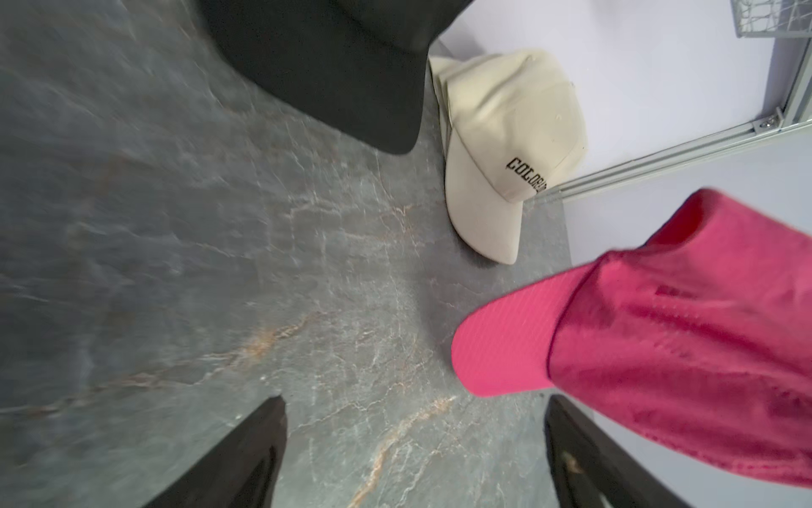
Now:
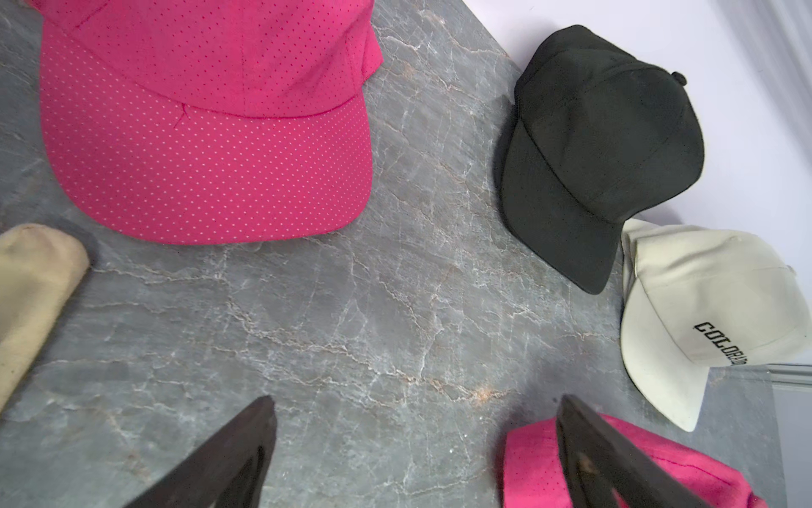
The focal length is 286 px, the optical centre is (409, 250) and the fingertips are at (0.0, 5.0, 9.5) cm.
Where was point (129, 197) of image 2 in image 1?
out of view
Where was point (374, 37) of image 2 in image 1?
out of view
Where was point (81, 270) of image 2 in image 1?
out of view
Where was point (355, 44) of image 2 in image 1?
out of view
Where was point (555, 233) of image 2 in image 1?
[321, 71]
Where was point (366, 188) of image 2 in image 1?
out of view
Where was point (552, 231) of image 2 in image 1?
[314, 68]
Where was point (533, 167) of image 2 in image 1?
out of view
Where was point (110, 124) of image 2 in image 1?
out of view
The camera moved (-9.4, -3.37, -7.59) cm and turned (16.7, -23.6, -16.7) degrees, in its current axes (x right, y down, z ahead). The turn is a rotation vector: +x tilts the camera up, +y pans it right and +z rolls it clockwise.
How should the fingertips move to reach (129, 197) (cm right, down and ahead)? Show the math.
In image 1: out of view, so can't triangulate
Depth by eye ≈ 14.7 cm
Right of the camera ≈ -14.4 cm
Down from the camera ≈ -2.5 cm
From the fingertips = (right, down, depth) - fingertips = (-14.4, -2.5, 14.7) - (0.0, 5.0, 9.5) = (-14.4, -7.5, 5.2) cm
Between the fingers? no
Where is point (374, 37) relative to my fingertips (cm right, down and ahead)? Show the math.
In image 1: out of view, so can't triangulate
Depth by eye ≈ 24.2 cm
Right of the camera ≈ -3.0 cm
Down from the camera ≈ -16.9 cm
From the fingertips = (right, down, depth) - fingertips = (-3.0, -16.9, 24.2) - (0.0, 5.0, 9.5) = (-3.0, -21.9, 14.7) cm
Between the fingers? no
